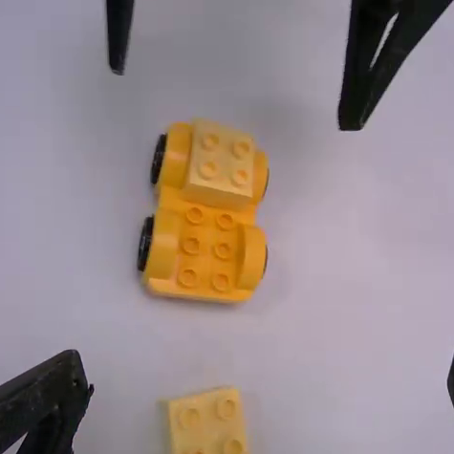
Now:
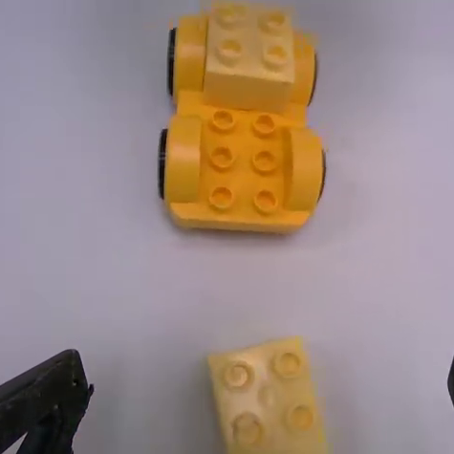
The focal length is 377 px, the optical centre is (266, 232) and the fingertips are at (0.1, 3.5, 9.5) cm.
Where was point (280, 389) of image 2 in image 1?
[220, 427]
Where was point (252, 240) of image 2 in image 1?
[208, 308]
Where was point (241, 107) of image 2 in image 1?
[209, 205]
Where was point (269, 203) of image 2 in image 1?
[224, 283]
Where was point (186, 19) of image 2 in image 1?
[175, 130]
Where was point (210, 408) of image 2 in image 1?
[164, 440]
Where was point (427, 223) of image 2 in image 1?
[338, 299]
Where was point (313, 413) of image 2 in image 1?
[243, 446]
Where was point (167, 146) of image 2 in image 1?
[153, 234]
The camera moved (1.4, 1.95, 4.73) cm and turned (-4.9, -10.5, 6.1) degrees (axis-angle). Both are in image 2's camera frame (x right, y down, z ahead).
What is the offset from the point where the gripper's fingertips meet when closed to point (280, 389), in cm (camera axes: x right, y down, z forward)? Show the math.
Same point in image 1: (220, 427)
Lens distortion: small
With the camera's turn undone = (220, 427) rotated by (4.9, 10.5, -6.1) degrees = (308, 388)
Shift in x = 308 − 280 = 28 px
Pixels from centre = 308 − 266 = 42 px
Depth = (focal length × move right − pixels from centre × move ahead) ÷ shift = (377 × 1.4 − 42 × 4.73) ÷ 28 = (527.8 − 198.66) ÷ 28 = 329.14 ÷ 28 = 11.8 cm
Right of the camera = (x − centre x) × depth ÷ focal length = (280 − 266) × 11.8 ÷ 377 = 0.4 cm
Down from the camera = (y − centre y) × depth ÷ focal length = (389 − 232) × 11.8 ÷ 377 = 4.9 cm
From the fingertips = (right, down, depth) − fingertips = (0.4, 4.9, 11.8) − (0.1, 3.5, 9.5) = (0.3, 1.4, 2.3) cm
Would closing now pinch that exact spot? no
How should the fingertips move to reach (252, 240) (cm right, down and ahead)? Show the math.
Same point in image 1: (208, 308)
Lens distortion: small
With the camera's turn undone = (208, 308) rotated by (4.9, 10.5, -6.1) degrees = (284, 276)
Shift in y = 276 − 240 = 36 px
Pixels from centre = 276 − 232 = 44 px
Depth = (focal length × move down − pixels from centre × move ahead) ÷ shift = (377 × 1.95 − 44 × 4.73) ÷ 36 = (735.15 − 208.12) ÷ 36 = 527.03 ÷ 36 = 14.6 cm
Right of the camera = (x − centre x) × depth ÷ focal length = (252 − 266) × 14.6 ÷ 377 = -0.5 cm
Down from the camera = (y − centre y) × depth ÷ focal length = (240 − 232) × 14.6 ÷ 377 = 0.3 cm
From the fingertips = (right, down, depth) − fingertips = (-0.5, 0.3, 14.6) − (0.1, 3.5, 9.5) = (-0.6, -3.2, 5.1) cm
Would closing now pinch that exact spot? no
